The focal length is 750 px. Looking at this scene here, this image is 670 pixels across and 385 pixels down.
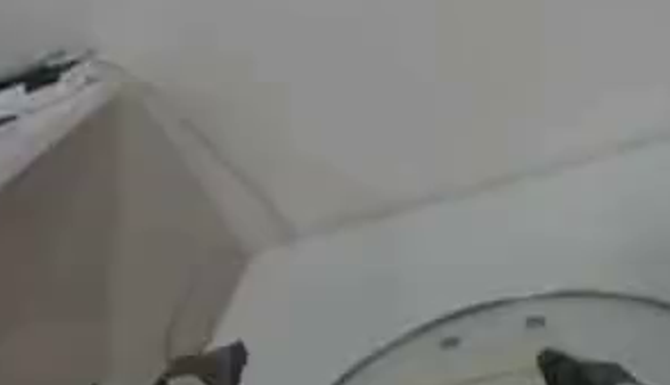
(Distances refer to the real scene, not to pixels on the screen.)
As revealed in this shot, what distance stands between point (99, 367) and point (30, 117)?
36.3cm

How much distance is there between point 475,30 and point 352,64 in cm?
11.2

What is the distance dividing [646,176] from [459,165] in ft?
0.536

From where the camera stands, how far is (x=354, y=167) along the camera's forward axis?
0.705 metres

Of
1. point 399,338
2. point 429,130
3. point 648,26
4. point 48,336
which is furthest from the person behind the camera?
point 48,336

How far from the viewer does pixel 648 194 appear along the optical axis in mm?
572

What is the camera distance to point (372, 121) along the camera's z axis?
684 mm

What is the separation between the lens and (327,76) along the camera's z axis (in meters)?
0.674

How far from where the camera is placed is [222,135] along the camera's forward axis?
717 millimetres

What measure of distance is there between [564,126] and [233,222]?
329mm

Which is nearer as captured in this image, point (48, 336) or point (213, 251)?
point (213, 251)

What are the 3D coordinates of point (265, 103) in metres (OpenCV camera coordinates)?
(-0.063, -0.082, 0.696)

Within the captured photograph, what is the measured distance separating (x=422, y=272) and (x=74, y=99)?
0.320 metres

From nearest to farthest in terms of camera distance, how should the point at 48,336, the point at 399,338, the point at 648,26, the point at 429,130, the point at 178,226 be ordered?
1. the point at 399,338
2. the point at 648,26
3. the point at 429,130
4. the point at 178,226
5. the point at 48,336

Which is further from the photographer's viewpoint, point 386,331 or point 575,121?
point 575,121

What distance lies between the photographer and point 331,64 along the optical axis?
67.0 centimetres

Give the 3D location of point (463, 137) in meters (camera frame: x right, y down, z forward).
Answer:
(0.117, -0.050, 0.674)

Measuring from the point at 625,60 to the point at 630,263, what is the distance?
0.201 m

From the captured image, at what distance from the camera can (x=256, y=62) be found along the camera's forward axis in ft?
2.237

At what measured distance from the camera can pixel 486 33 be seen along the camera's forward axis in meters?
0.633

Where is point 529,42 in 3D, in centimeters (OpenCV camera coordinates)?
(16.6, -12.8, 62.9)

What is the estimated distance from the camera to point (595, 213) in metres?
0.577

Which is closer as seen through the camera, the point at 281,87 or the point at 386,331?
the point at 386,331
